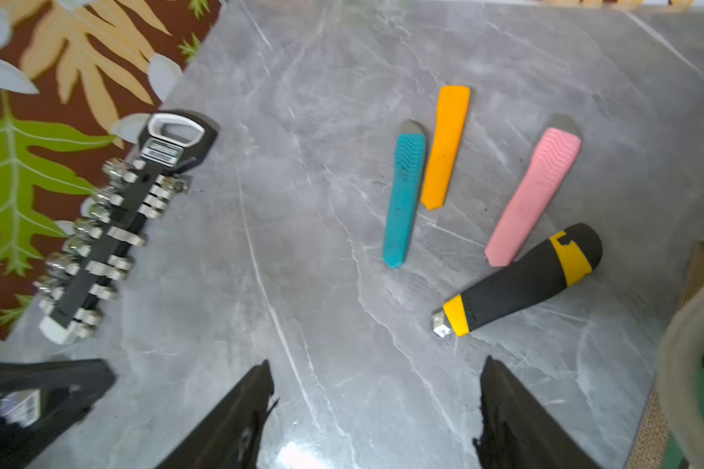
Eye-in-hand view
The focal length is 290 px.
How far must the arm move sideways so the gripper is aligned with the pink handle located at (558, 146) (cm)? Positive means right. 18.0
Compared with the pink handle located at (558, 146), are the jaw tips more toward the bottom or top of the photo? bottom
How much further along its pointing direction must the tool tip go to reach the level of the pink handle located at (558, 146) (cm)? 21.7
